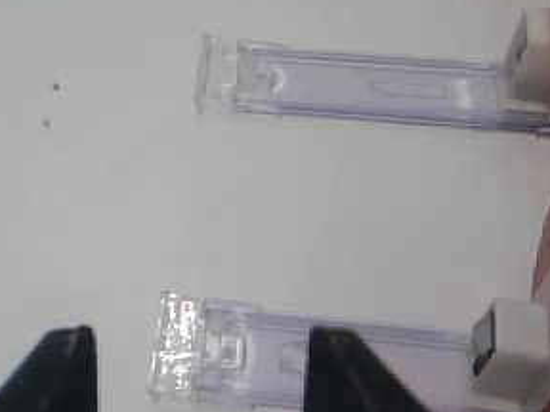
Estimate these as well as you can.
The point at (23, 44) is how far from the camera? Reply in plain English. The camera is 0.385m from the point at (23, 44).
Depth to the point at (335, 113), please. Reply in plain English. About 0.362m.
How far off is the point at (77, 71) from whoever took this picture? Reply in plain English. Around 0.377m.
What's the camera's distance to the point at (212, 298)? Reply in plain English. It's roughly 0.319m from the lens.
